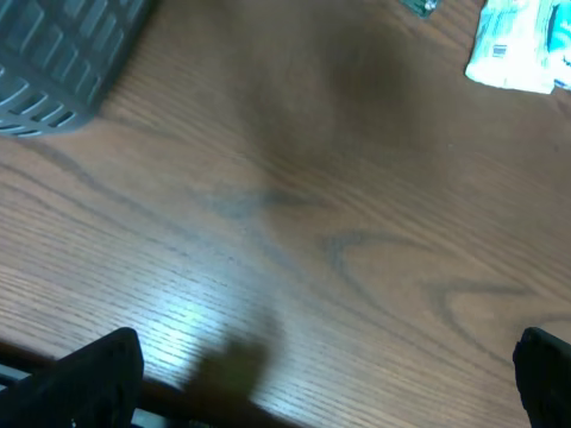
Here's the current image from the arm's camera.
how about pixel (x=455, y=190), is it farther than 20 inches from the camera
no
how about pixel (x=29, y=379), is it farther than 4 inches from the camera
no
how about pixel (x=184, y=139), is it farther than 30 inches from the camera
no
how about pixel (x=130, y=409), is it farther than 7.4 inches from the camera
no
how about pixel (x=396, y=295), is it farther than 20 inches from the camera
no
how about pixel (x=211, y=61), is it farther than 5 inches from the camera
yes
